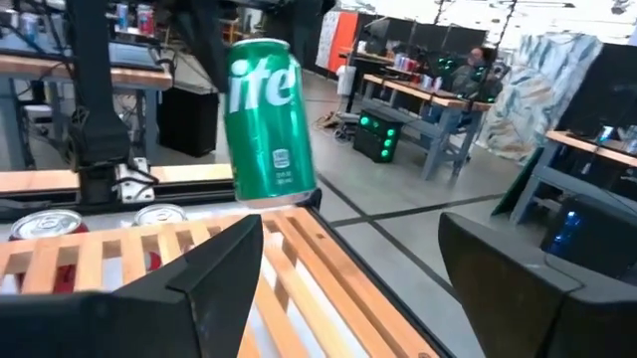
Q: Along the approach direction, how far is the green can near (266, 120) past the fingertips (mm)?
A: approximately 138 mm
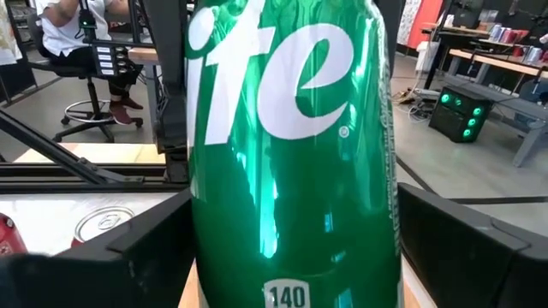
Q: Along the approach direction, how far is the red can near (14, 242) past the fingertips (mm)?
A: approximately 134 mm
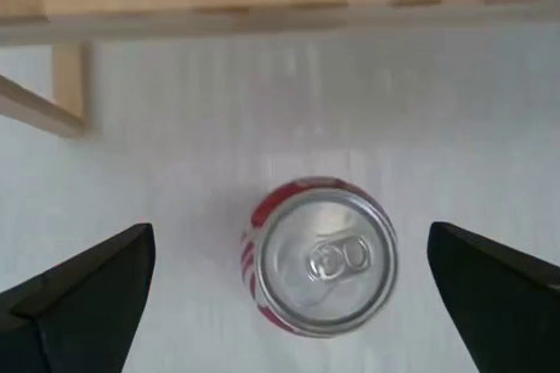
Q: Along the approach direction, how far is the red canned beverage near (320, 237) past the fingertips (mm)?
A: approximately 35 mm
